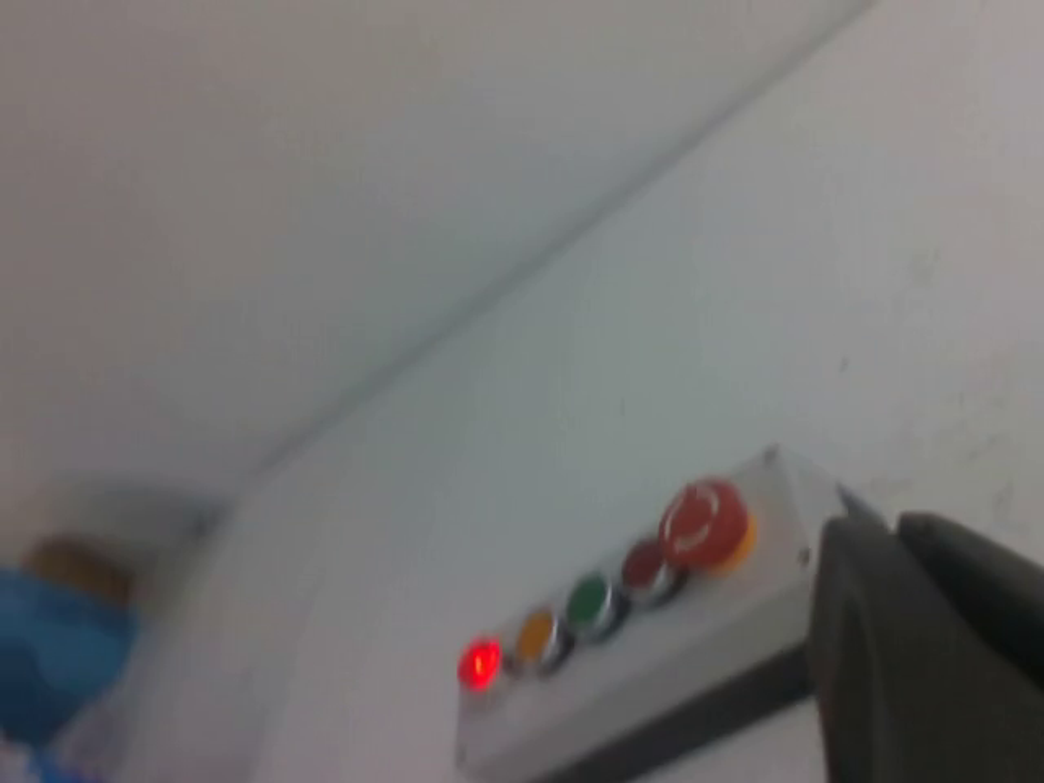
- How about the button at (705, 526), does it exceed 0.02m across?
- Yes
